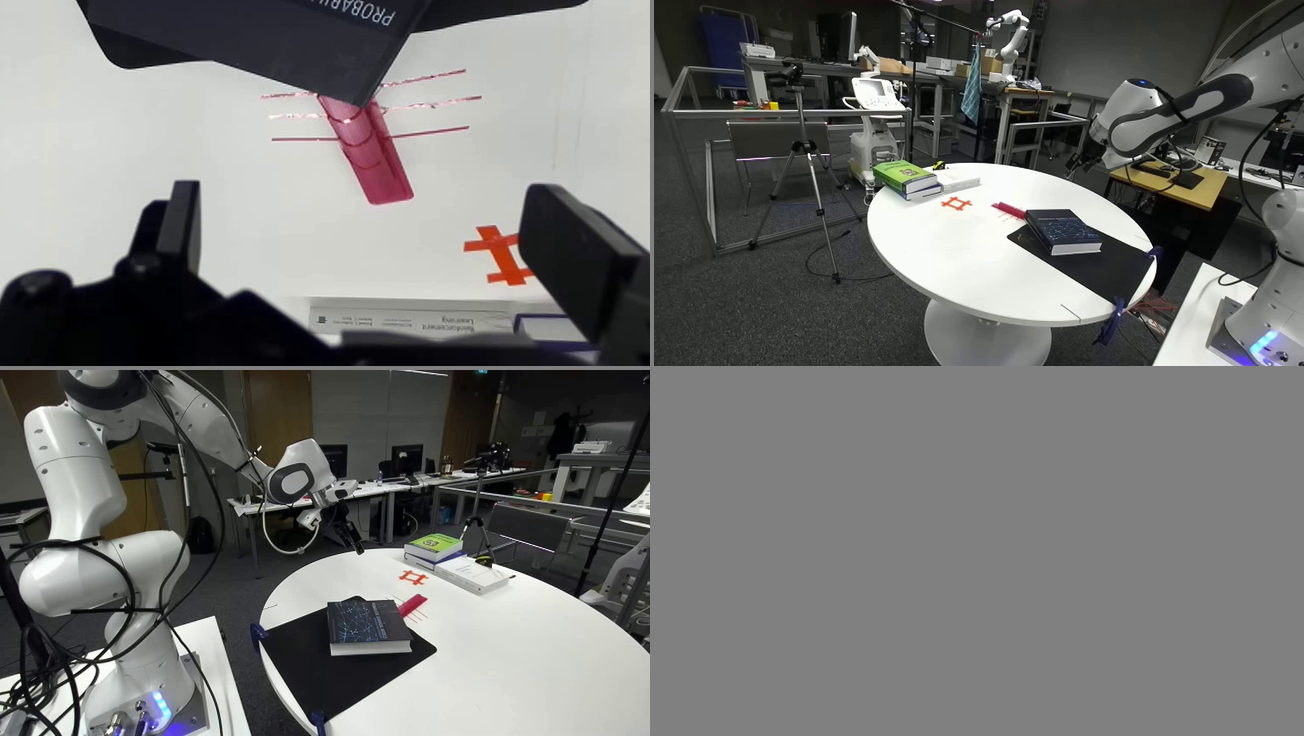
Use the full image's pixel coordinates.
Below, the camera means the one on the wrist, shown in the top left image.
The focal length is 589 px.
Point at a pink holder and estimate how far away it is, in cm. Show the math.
Pixel: (376, 164)
Edges: (345, 157), (390, 136)
Size in the image = sqrt((390 - 345)^2 + (157 - 136)^2) = 50 px
Actual size ≈ 4.5 cm
Distance from the camera = focal length * actual size / size in the image = 589 * 4.5 / 50 = 53.0 cm
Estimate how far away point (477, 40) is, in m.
0.439
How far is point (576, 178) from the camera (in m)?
0.524
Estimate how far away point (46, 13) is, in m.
0.478
